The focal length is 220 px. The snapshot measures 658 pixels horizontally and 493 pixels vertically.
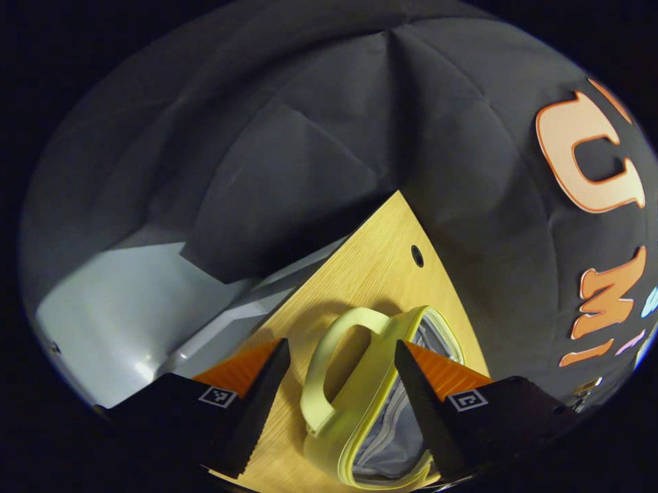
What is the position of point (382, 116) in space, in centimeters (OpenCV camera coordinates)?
(11.6, -33.9, 41.0)

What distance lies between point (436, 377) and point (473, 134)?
0.49 metres

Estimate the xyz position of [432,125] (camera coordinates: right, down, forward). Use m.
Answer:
(0.218, -0.301, 0.369)

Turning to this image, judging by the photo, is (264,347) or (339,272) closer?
(264,347)

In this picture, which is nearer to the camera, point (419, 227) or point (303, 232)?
point (419, 227)

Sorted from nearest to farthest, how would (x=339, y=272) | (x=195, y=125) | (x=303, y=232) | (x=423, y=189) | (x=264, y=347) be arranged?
(x=264, y=347), (x=339, y=272), (x=195, y=125), (x=423, y=189), (x=303, y=232)

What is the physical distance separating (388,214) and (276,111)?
37.4cm

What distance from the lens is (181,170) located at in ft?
1.48

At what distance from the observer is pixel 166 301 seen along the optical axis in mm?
708

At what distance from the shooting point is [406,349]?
0.12 m

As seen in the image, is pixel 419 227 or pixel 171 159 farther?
pixel 419 227

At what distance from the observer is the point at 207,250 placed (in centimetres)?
77.7

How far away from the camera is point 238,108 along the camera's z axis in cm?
36.2

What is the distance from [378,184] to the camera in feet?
1.86

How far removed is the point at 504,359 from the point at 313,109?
116.2cm

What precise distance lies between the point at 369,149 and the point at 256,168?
29.6 cm

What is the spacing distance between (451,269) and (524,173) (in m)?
0.38

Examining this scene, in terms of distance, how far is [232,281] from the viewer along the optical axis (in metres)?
0.95

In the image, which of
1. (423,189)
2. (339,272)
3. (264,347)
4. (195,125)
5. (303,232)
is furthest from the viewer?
(303,232)

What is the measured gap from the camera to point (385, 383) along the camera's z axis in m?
0.14

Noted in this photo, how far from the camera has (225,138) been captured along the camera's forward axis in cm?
43.9

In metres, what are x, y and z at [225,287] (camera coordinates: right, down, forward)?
(-0.479, 0.213, 0.919)

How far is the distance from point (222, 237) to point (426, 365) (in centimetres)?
76.6
